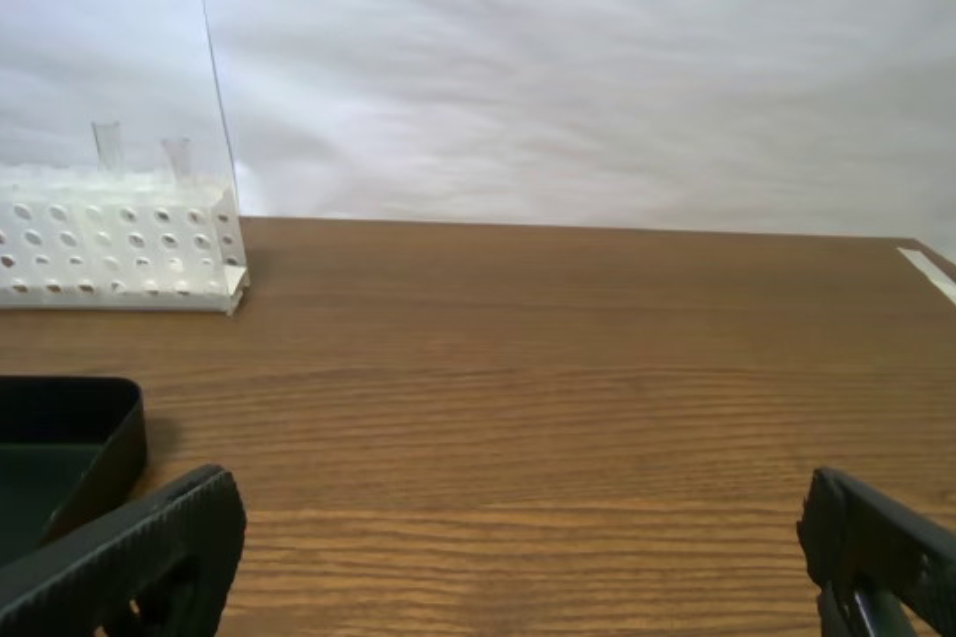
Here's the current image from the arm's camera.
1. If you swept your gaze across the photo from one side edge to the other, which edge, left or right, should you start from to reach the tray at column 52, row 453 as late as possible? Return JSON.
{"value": "right"}
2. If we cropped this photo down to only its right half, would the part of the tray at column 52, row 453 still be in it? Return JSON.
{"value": "no"}
